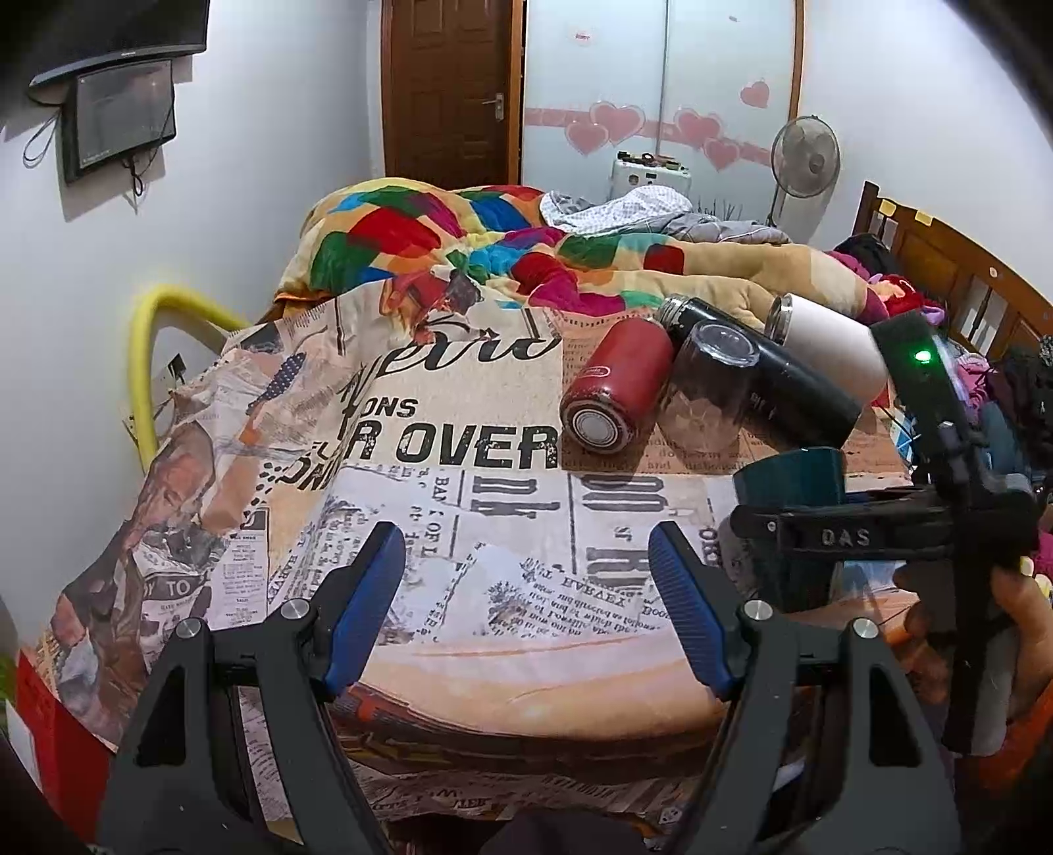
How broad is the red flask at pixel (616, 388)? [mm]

About 60mm.

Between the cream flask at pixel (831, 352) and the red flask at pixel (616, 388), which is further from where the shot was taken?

Probably the cream flask.

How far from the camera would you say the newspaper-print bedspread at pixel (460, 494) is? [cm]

Somewhere near 27.1cm.

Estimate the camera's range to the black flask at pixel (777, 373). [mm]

Maybe 284mm.

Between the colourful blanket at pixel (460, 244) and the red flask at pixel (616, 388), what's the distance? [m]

approx 0.660m

